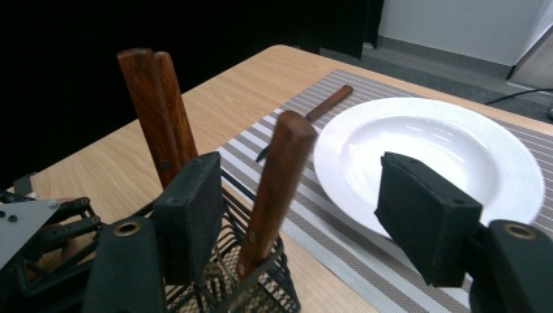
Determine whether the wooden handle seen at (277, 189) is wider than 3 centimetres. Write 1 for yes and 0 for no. 0
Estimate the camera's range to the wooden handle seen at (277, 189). 109 millimetres
